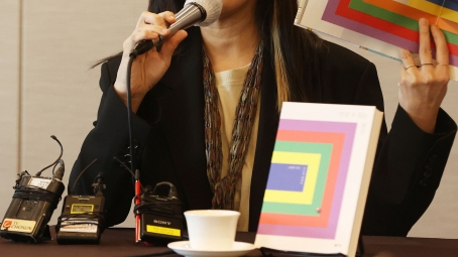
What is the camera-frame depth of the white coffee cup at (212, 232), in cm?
268.0
